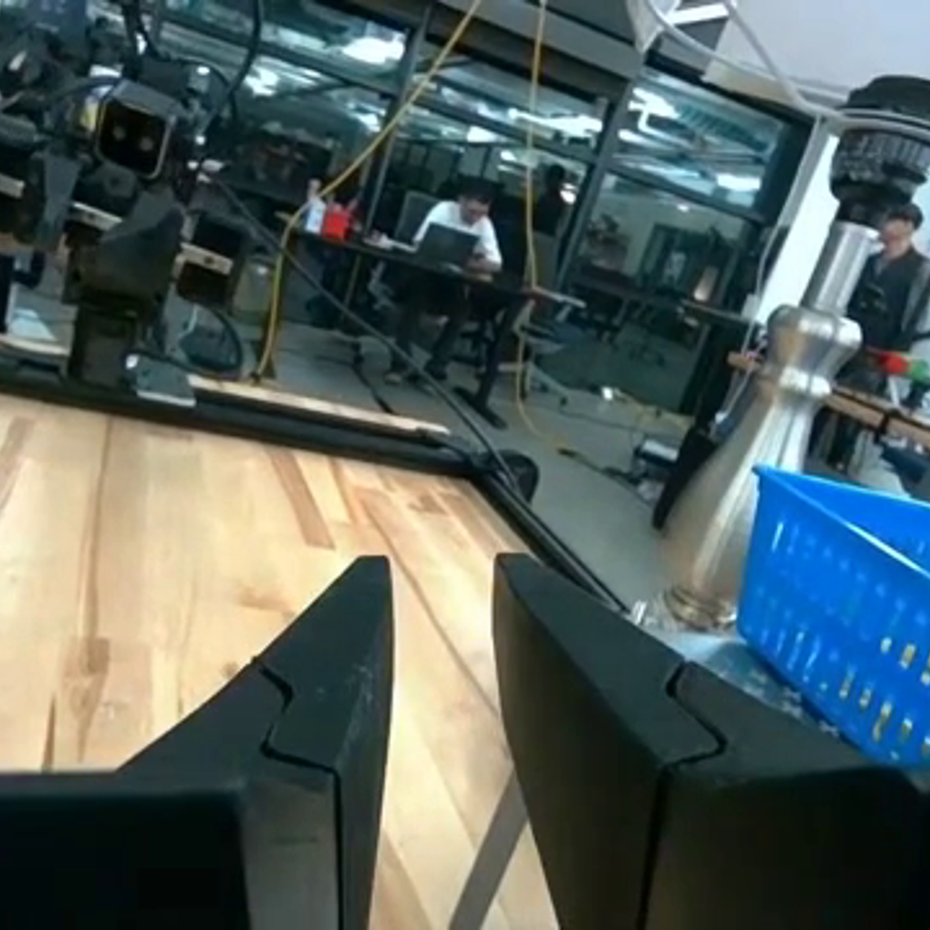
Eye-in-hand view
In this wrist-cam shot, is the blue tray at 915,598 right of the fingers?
Yes
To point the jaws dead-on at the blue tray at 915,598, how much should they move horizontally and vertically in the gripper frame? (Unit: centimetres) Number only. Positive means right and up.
(13.0, -5.5)
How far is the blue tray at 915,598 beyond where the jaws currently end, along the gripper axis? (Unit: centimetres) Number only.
9.7
